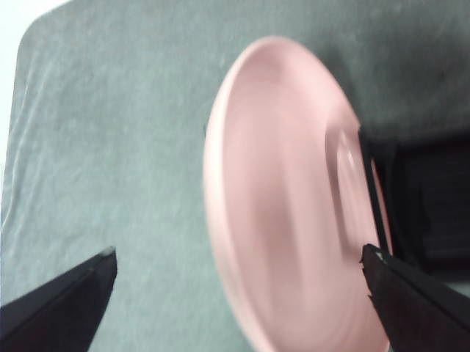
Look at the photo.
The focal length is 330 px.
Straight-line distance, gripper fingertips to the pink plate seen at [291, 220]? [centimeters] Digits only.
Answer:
11
